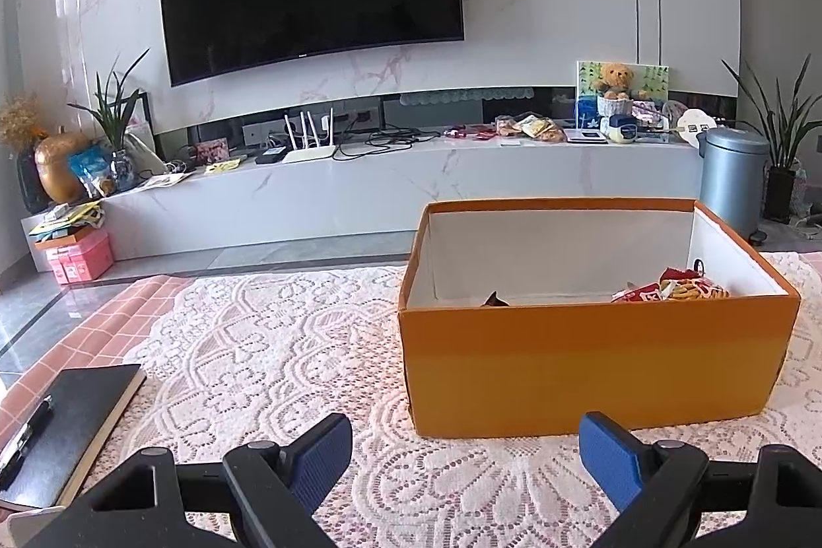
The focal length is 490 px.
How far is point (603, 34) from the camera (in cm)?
166.2
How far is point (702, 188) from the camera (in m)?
1.650
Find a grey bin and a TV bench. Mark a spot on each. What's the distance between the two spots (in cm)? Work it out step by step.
Grey bin: pixel (731, 174), depth: about 148.6 cm
TV bench: pixel (397, 174), depth: about 169.6 cm
Gap in the image plane: about 115.6 cm
Depth gap = 169.6 - 148.6 = 21.0 cm
Distance = sqrt(gap in the image plane^2 + depth gap^2) = sqrt(115.6^2 + 21.0^2) = 117.5 cm
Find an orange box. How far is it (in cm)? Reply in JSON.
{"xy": [595, 366], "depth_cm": 32.8}
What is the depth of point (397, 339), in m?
0.489
